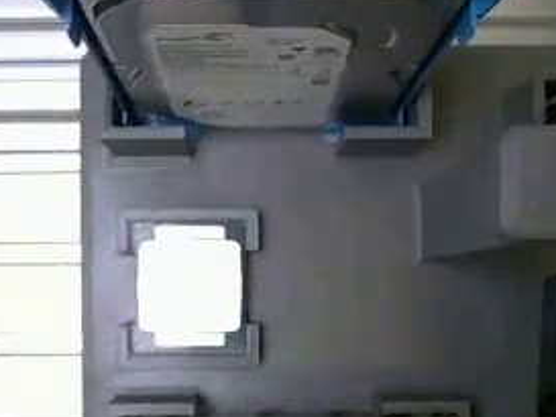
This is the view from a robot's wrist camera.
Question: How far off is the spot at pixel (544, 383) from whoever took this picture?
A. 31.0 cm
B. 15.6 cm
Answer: A.

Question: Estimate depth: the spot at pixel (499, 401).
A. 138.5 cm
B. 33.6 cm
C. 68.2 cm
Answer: B.

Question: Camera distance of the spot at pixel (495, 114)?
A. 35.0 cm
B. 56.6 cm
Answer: A.

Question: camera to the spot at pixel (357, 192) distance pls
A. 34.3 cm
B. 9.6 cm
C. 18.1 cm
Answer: A.

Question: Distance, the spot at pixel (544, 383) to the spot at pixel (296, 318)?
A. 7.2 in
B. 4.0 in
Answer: B.

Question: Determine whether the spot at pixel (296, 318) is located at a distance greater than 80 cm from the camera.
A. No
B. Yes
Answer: A.

